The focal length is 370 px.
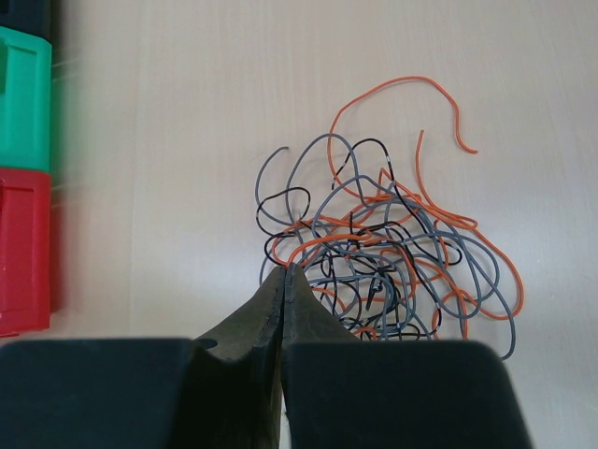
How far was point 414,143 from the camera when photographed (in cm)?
24.5

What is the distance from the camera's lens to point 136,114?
0.305 m

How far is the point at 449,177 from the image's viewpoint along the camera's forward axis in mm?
235

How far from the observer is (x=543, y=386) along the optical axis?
0.662 ft

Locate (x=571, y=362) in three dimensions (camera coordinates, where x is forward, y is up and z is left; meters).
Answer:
(0.201, -0.074, -0.149)

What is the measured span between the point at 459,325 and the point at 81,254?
0.919 ft

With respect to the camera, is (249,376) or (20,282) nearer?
(249,376)

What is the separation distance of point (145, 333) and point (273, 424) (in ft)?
0.747

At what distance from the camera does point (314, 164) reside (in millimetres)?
259

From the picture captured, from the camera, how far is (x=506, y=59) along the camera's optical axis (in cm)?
24.1

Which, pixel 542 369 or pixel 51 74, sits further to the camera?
pixel 51 74

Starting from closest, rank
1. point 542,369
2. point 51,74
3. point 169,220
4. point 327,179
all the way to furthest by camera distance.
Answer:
point 542,369 < point 327,179 < point 169,220 < point 51,74

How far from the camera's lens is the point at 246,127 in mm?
277

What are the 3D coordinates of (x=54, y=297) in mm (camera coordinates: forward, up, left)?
(290, -56, 195)

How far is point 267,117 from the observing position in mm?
275

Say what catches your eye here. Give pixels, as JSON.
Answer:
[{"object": "cables", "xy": [402, 248]}]

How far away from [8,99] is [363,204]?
281 mm

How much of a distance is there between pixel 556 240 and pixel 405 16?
0.183m
